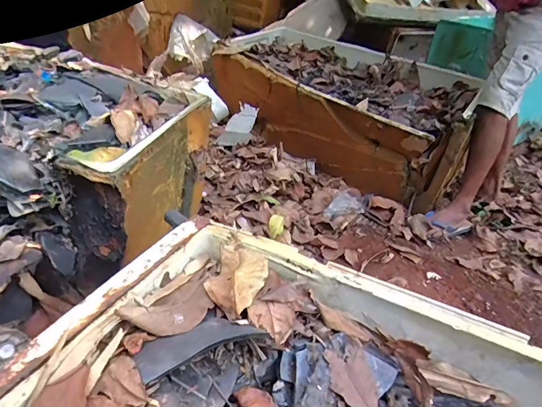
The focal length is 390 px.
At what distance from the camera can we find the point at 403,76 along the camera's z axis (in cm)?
164.2

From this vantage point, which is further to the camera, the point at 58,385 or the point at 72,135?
the point at 72,135

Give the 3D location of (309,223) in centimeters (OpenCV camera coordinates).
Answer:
(13.5, 6.8, 135.0)

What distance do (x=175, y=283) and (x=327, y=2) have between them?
2.275 m

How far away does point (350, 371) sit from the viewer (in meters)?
0.559

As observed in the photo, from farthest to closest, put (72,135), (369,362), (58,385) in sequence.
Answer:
(72,135) → (369,362) → (58,385)

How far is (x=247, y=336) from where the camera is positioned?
52.3cm

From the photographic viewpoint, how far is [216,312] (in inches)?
22.61

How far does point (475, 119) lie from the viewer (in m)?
1.243

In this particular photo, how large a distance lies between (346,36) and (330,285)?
7.112 feet

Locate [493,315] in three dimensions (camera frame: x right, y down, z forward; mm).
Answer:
(646, 324, 1128)

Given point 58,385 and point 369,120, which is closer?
point 58,385

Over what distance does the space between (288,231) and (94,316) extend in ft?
2.839

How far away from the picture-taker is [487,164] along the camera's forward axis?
1341mm

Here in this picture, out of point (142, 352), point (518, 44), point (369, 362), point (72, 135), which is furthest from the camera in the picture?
point (518, 44)

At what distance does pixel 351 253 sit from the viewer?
4.220 feet

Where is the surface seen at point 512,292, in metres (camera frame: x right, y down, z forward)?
(0.761, 0.280, 1.223)

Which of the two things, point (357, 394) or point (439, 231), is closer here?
point (357, 394)

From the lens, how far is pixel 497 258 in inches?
53.60

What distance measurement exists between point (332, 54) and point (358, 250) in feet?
3.181

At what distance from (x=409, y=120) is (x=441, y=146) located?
0.464 feet

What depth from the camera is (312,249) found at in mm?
1284

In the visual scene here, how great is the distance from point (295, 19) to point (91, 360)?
2.454m
